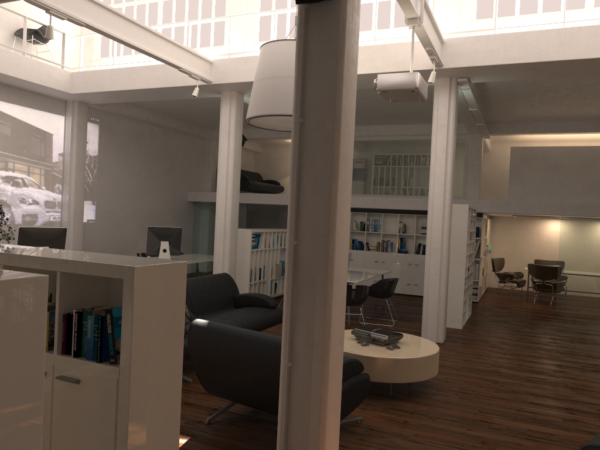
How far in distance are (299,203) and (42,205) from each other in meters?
11.2

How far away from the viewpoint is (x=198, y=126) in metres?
18.5

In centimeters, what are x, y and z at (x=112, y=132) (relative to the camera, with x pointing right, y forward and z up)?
(-548, 1517, 271)

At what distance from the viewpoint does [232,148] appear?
38.3 ft

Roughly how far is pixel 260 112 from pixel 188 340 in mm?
3399

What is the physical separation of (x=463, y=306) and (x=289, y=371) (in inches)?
318

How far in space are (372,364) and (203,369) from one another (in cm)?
221

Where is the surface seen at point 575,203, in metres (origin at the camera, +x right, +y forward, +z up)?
(7.29, 13.77, 0.58)

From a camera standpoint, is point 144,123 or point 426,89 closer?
point 426,89

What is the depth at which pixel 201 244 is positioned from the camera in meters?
18.9

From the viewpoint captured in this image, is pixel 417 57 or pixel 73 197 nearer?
pixel 417 57

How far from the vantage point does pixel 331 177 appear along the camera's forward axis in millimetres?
3947

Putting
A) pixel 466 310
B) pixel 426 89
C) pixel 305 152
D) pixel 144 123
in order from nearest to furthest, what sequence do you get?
pixel 305 152
pixel 426 89
pixel 466 310
pixel 144 123

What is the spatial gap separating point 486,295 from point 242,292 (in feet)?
28.3

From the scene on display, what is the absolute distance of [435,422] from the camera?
5.91 metres

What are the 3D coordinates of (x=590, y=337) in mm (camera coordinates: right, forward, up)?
(6161, 11004, -2389)

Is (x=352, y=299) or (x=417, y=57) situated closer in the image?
(x=417, y=57)

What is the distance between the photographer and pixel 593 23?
9139mm

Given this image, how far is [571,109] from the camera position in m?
13.3

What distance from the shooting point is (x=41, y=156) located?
1302 centimetres

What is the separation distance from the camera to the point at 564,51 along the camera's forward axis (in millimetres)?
8334

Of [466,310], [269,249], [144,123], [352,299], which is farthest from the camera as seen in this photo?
[144,123]

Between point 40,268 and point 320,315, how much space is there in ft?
6.60
